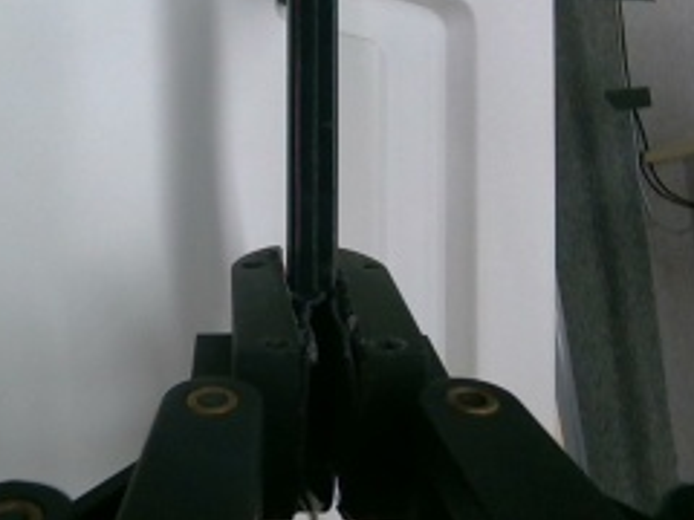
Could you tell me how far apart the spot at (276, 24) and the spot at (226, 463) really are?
16.0 cm

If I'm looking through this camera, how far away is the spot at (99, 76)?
16.2 cm

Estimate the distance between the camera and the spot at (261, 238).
18.9 cm

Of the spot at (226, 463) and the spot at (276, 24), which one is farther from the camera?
the spot at (276, 24)

